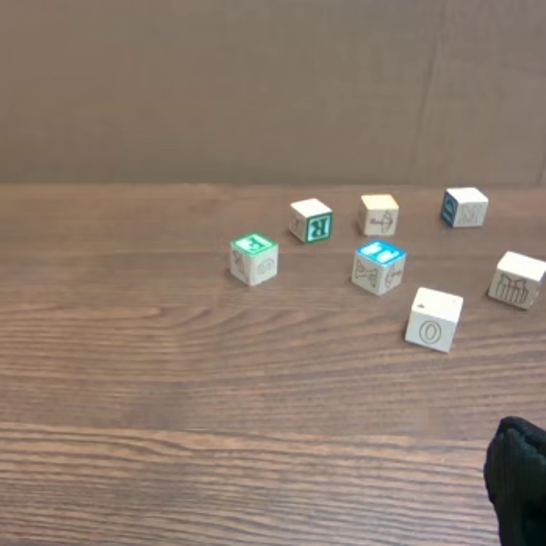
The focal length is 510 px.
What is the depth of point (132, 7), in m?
0.535
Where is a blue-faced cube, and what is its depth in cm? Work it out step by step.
Location: (379, 257)
Edge pixels: (373, 294), (383, 243)
Span in the image = sqrt((383 - 373)^2 + (294 - 243)^2) = 52 px
Real span: about 4.2 cm
Depth = focal length * real span / span in the image = 510 * 4.2 / 52 = 41.2 cm
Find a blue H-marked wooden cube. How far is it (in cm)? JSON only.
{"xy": [466, 202], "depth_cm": 48.1}
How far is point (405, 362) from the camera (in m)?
0.342
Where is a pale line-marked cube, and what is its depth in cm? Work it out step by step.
Location: (435, 313)
Edge pixels: (425, 347), (441, 292)
Span in the image = sqrt((441 - 425)^2 + (347 - 292)^2) = 57 px
Real span: about 3.9 cm
Depth = focal length * real span / span in the image = 510 * 3.9 / 57 = 34.9 cm
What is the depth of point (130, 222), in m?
0.536
